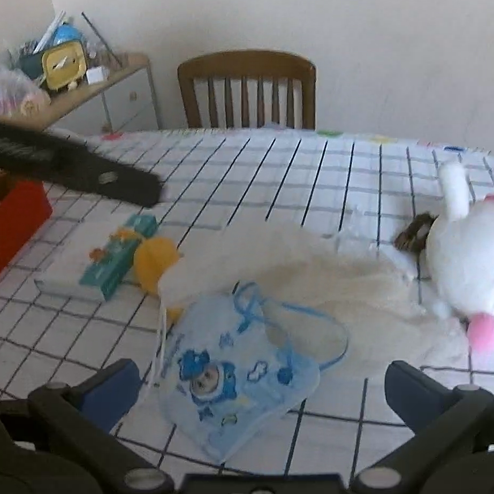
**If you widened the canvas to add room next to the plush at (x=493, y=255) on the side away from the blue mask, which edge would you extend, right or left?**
right

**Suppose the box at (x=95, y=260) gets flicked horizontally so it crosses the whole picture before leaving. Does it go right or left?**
right

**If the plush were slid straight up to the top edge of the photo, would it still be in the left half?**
no

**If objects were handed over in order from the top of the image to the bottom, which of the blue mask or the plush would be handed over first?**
the plush

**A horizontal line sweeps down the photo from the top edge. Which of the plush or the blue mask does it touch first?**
the plush

